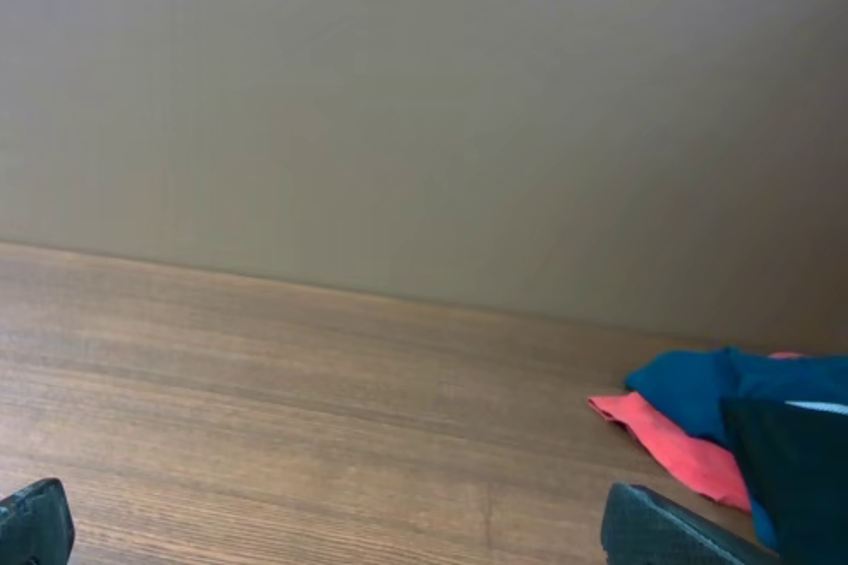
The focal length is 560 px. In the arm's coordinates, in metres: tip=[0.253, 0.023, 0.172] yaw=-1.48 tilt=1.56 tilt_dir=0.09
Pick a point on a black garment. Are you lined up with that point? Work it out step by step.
Black garment: at (821, 456)
Spot straight below the gripper: below the image
Offset right in the image ≈ 0.319 m
Offset up in the image ≈ 0.212 m
Image right, in the arm's axes = (cos(yaw), sin(yaw)) = (cos(-1.48), sin(-1.48)) = (0.091, -0.996)
Image up, in the arm's axes = (-sin(yaw), cos(yaw)) = (0.996, 0.091)
Move = offset right · image right + offset up · image up = 0.319 · (0.091, -0.996) + 0.212 · (0.996, 0.091) = (0.240, -0.298) m
Goal = tip + move = (0.253, 0.023) + (0.240, -0.298) = (0.493, -0.275) m
Length of the move = √(0.240² + (-0.298)²) = 0.383 m
Lined up (within 0.02 m)? 0.383 ≥ 0.02, so no
